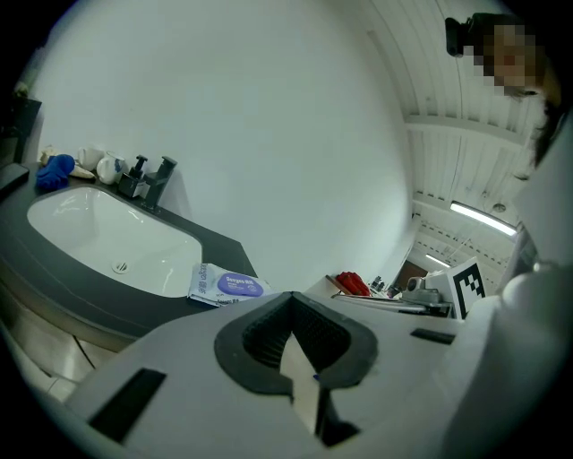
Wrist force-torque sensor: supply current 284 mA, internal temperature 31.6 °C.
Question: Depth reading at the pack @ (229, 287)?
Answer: Approx. 26.1 centimetres

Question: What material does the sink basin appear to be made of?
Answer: White glazed ceramic, it seems.

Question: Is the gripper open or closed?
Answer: It appears mostly closed.

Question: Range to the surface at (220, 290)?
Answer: Approx. 24.6 centimetres

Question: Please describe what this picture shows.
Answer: A wide-angle view from a gripper-mounted camera shows a white sink set in a dark countertop against a pale wall, with a white and purple package at the counter's edge and a person partly visible at the upper right.

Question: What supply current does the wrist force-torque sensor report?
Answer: 284 mA.

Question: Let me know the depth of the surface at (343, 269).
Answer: Approx. 135.5 centimetres

